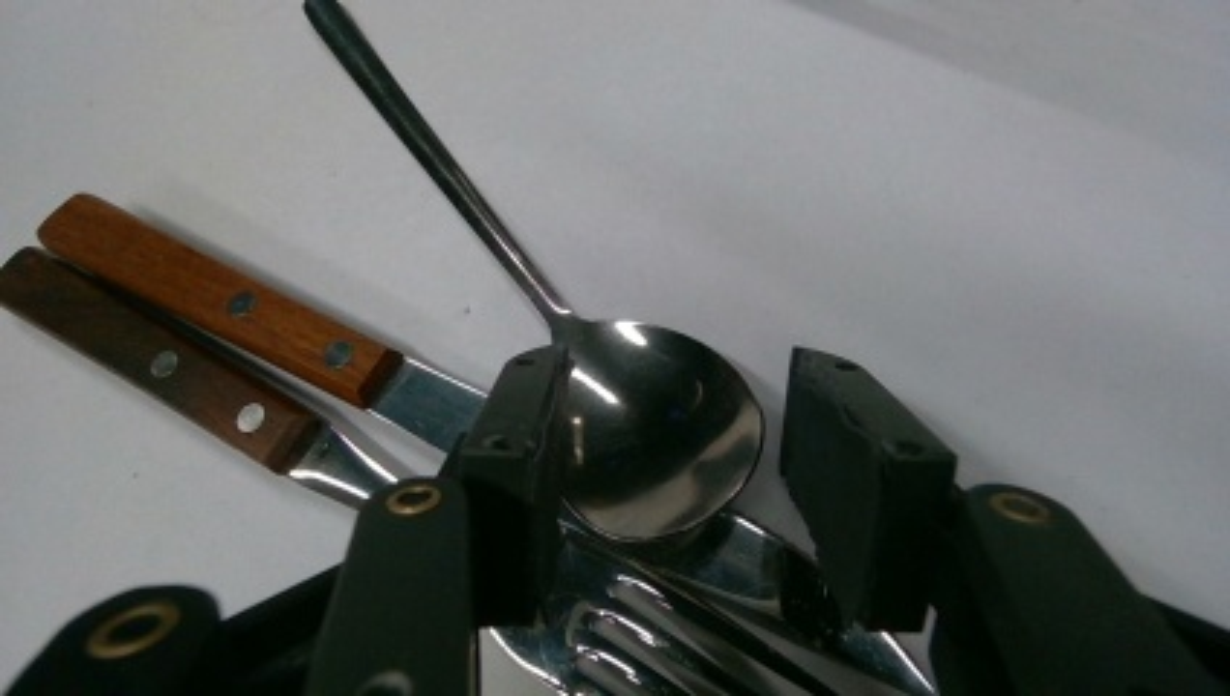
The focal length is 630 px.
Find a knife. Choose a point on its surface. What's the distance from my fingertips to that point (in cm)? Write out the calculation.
Where the fingertips would meet: pixel (664, 385), depth ≈ 11.2 cm
Knife: pixel (219, 300), depth ≈ 13.2 cm
Ahead = object depth - fingertip depth = 13.2 - 11.2 = 2.0 cm
Right of the fingertips ≈ -9.2 cm
Down from the fingertips ≈ -1.7 cm
Total distance = √(ahead² + right² + down²) = √(2.0² + (-9.2)² + (-1.7)²) = 9.6 cm
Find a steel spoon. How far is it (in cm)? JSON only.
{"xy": [659, 421], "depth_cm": 9.3}
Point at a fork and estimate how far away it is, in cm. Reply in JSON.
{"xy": [149, 361], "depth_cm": 13.0}
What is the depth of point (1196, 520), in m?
0.10
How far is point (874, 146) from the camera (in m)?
0.14
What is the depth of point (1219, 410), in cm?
10.8
